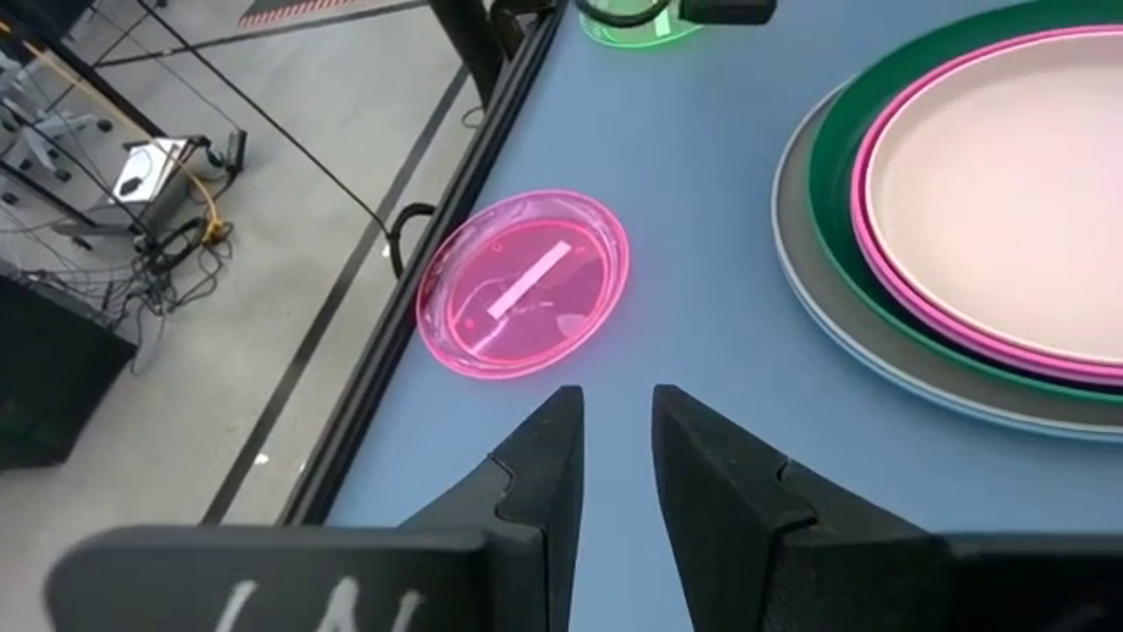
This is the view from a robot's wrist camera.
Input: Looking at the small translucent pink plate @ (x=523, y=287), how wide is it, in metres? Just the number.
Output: 0.157
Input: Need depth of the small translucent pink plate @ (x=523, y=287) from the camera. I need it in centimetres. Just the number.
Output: 40.1
